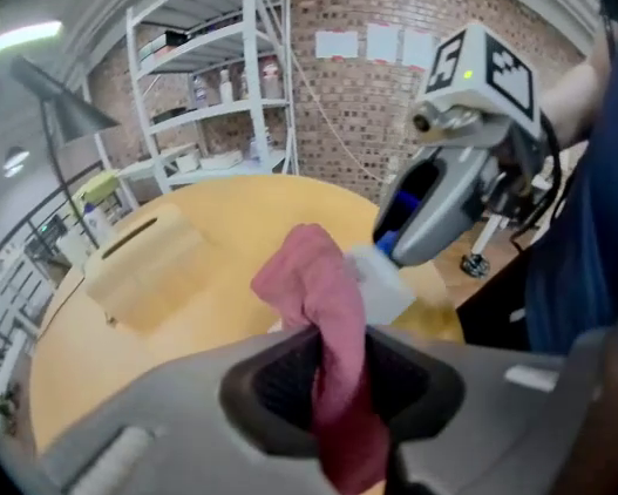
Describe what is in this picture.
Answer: A gripper holds a pinkish-red cloth over a round yellowish table, with a second gripper device bearing a marker cube nearby and metal shelves against a brick wall behind.
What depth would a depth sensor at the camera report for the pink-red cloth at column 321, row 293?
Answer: 9.3 cm.
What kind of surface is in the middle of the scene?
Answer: A round, yellowish tabletop.
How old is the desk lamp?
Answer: Can't tell from the photo.
